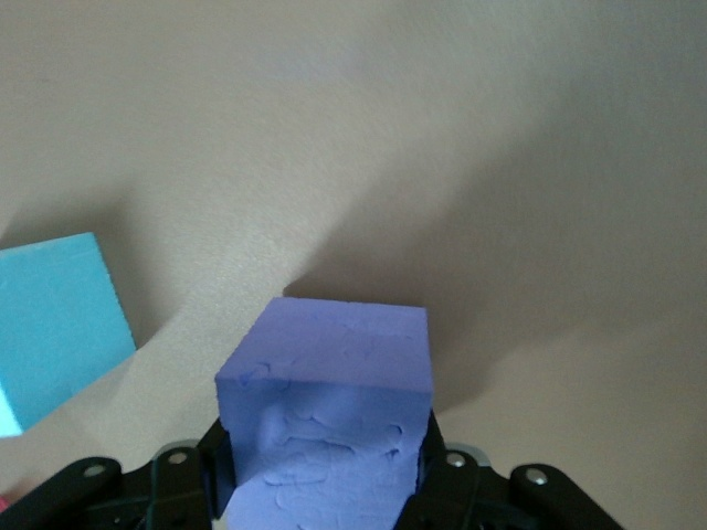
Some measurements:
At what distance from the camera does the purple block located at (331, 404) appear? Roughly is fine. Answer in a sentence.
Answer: The image puts the purple block located at (331, 404) at a depth of 12 centimetres.
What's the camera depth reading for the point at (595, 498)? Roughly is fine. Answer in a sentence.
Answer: Measured from the camera, the point at (595, 498) is 19 centimetres away.
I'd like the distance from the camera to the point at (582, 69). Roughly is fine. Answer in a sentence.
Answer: In camera coordinates, the point at (582, 69) has a depth of 14 centimetres.
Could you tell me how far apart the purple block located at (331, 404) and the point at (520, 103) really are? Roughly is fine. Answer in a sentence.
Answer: The segment joining the purple block located at (331, 404) and the point at (520, 103) has a length of 12 centimetres.
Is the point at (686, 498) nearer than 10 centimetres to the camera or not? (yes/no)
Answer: no
